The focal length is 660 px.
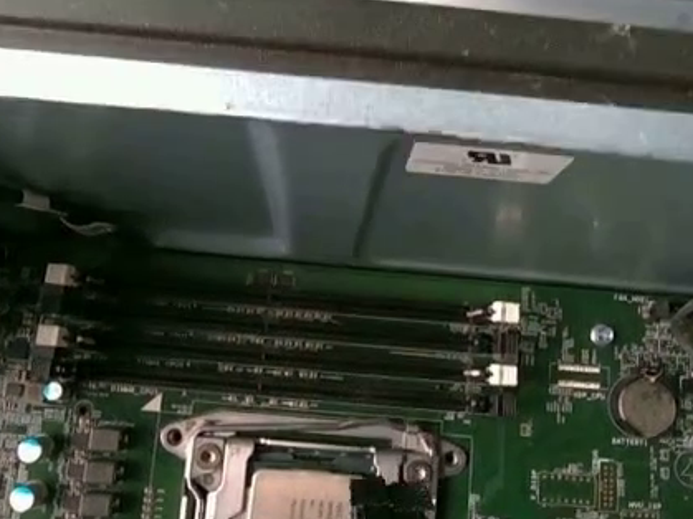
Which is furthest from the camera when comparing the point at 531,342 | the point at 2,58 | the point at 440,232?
the point at 531,342

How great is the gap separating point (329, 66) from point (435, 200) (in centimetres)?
7.1

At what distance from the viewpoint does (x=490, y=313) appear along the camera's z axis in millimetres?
219

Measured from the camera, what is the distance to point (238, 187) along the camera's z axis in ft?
0.55

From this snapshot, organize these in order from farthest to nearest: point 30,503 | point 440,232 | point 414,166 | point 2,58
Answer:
1. point 30,503
2. point 440,232
3. point 414,166
4. point 2,58

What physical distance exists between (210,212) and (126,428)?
0.273 feet

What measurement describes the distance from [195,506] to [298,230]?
3.84 inches

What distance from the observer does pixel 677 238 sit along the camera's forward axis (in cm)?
16.7

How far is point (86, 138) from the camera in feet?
0.47

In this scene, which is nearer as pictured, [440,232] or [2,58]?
[2,58]

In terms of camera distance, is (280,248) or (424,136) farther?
(280,248)

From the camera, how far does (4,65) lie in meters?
0.09

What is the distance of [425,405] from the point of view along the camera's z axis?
224 millimetres

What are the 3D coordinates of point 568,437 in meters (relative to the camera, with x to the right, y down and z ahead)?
(0.077, 0.062, 0.227)

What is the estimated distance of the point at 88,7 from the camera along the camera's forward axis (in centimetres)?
8.6

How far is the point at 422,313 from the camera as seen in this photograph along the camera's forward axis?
23.0 cm

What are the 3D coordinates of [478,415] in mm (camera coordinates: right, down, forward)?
(46, 54, 226)

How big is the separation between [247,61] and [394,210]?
0.08 metres

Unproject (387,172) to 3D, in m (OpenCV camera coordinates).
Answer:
(0.009, -0.018, 0.138)

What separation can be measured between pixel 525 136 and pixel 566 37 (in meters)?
0.01

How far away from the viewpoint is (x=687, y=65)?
0.09 metres

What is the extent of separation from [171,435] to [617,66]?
7.34 inches

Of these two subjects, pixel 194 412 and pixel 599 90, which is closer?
pixel 599 90
